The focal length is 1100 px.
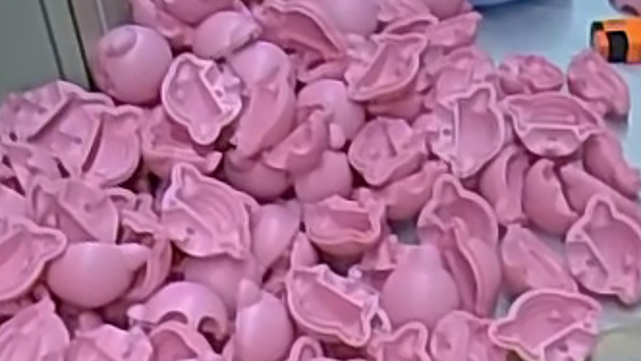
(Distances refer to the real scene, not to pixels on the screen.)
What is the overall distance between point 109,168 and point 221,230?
0.169ft

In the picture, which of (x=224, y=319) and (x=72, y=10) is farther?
(x=72, y=10)

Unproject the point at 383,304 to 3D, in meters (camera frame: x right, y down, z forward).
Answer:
(0.021, 0.042, 0.376)

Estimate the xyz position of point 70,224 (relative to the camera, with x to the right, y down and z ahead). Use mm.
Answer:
(-81, 14, 359)

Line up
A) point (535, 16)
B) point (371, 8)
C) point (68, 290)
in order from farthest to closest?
point (535, 16) > point (371, 8) > point (68, 290)

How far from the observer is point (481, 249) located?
383mm

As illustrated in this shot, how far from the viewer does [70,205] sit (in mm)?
356

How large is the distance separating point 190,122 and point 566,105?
0.144m

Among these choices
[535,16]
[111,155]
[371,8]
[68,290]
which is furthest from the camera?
[535,16]

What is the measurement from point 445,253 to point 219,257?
0.263 ft

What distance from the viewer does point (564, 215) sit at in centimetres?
40.3

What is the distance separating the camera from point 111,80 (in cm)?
40.4

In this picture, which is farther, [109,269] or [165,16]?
[165,16]

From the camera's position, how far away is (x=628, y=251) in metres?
0.391

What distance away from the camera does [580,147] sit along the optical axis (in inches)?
16.23

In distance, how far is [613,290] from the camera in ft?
1.273

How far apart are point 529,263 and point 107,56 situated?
0.169 m

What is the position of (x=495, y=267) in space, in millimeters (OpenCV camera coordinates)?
(61, 30, 383)

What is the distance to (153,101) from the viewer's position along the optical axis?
41.2 centimetres

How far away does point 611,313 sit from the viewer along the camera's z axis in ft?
1.262

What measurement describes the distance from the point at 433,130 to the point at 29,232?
157 mm

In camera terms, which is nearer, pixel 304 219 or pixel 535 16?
pixel 304 219

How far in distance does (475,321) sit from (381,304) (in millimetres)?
32
